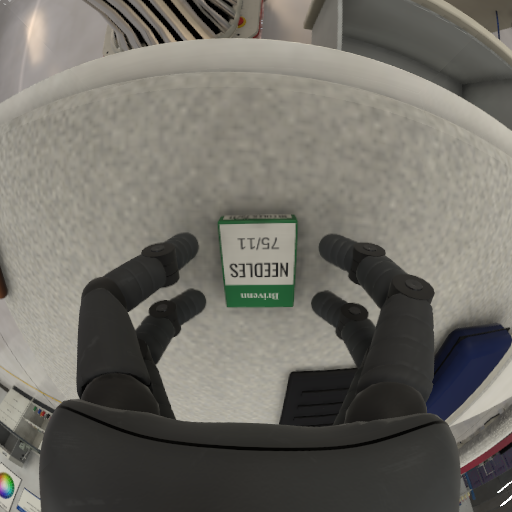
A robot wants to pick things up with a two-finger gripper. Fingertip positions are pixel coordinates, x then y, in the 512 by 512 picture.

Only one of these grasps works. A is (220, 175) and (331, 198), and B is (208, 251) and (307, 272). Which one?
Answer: B

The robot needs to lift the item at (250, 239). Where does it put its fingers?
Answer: [[205, 260], [311, 259]]

